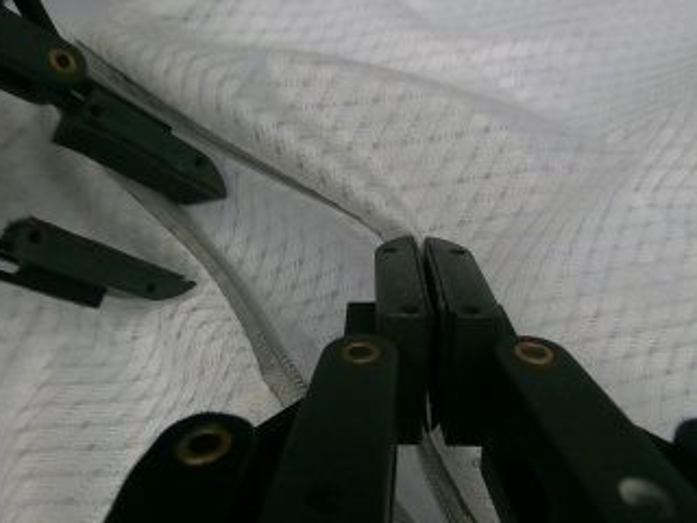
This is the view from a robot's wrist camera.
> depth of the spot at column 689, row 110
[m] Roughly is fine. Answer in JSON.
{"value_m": 0.17}
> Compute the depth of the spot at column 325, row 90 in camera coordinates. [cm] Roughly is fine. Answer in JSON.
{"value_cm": 13}
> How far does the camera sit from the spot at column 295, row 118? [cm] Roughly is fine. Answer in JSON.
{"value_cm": 13}
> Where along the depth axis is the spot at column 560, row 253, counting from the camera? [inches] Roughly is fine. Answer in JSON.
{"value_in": 5}
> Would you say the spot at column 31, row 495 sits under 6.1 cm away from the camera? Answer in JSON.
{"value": false}
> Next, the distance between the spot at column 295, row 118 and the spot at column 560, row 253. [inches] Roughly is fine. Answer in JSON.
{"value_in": 3}
